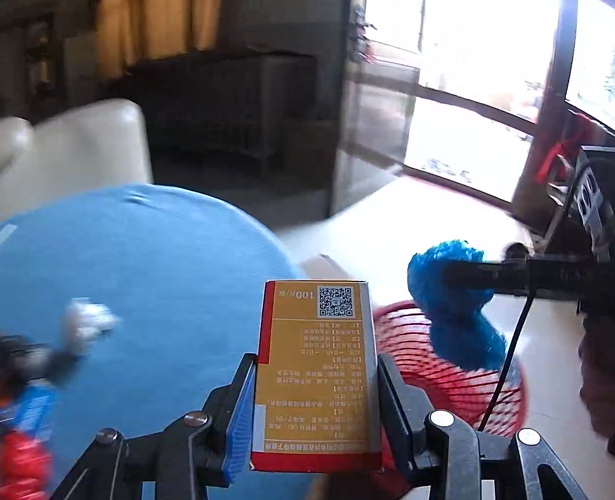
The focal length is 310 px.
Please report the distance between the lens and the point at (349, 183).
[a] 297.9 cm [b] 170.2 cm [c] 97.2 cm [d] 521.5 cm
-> b
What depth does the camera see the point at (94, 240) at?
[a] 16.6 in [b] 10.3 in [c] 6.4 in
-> a
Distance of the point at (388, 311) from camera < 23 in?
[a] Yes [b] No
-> a
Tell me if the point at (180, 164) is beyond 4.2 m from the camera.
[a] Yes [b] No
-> b
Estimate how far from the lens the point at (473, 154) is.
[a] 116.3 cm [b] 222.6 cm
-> b
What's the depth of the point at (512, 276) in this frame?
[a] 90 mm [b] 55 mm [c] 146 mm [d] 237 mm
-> c
